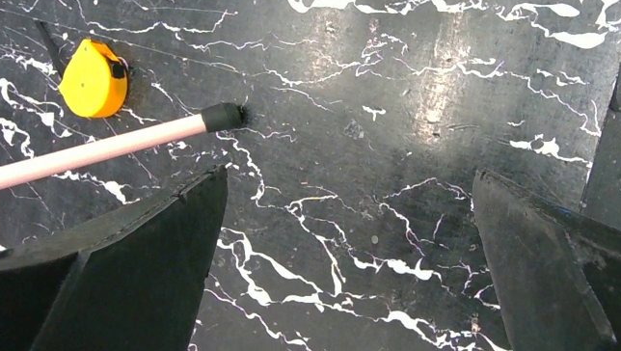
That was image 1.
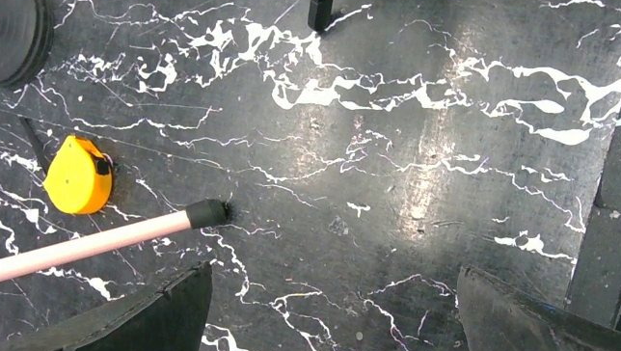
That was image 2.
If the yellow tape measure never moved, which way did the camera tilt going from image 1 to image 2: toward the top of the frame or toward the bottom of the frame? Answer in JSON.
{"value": "toward the top of the frame"}

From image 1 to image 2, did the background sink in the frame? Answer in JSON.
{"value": "yes"}

